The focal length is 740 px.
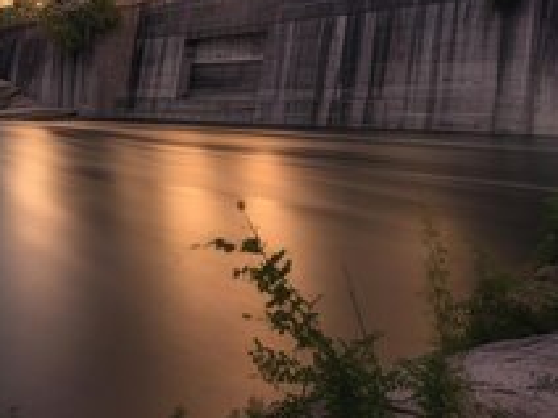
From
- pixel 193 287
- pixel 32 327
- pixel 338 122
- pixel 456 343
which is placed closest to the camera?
pixel 456 343

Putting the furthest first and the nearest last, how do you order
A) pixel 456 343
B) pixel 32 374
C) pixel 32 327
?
1. pixel 32 327
2. pixel 32 374
3. pixel 456 343

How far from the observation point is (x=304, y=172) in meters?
26.1

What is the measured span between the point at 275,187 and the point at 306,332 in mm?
19001

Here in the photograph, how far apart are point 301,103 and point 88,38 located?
31.2m

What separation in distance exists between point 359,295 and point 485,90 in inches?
1240

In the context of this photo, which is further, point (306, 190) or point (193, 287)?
point (306, 190)

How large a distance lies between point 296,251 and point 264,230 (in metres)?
1.78

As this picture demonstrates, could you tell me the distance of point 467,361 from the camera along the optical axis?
6.10 metres

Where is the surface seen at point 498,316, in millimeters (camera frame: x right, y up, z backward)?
(1998, -968, -7133)

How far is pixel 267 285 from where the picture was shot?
3.37 metres

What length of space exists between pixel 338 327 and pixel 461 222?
299 inches

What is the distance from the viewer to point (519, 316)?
281 inches

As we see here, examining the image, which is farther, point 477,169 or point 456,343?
point 477,169

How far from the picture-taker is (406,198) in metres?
19.8

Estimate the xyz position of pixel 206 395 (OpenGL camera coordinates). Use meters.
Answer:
(-0.74, -1.80, -7.40)

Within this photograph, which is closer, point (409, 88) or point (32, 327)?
point (32, 327)

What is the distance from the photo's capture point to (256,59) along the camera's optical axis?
56.6m

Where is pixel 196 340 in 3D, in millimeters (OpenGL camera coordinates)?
(-1025, -1551, -9001)

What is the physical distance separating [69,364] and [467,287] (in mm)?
5778

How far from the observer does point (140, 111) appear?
67.4m

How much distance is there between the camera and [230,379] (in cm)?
783

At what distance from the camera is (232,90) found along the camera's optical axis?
191 ft
